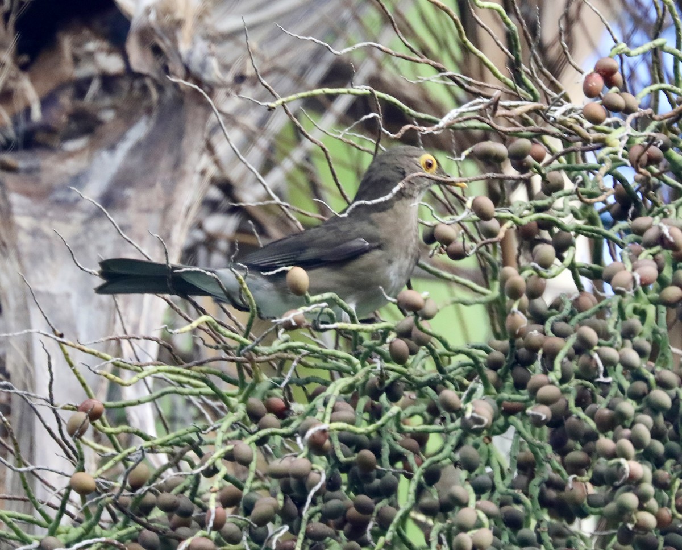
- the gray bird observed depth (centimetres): 82
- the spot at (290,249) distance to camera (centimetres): 82
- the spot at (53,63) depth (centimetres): 81
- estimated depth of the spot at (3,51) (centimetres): 80
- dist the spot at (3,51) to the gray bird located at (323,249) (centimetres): 22
